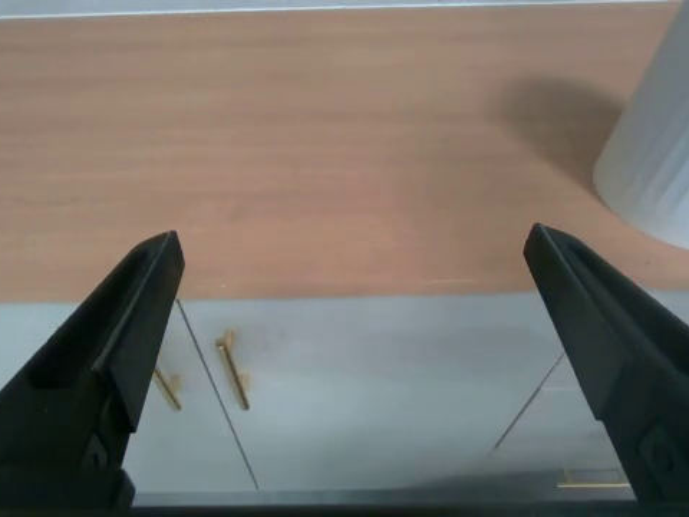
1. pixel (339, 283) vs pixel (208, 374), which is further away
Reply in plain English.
I'd go with pixel (208, 374).
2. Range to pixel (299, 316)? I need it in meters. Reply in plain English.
0.451 m or so.
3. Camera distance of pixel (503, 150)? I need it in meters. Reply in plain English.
Its depth is about 0.546 m.
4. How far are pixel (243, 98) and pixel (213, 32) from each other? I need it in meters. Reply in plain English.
Estimated: 0.215 m.
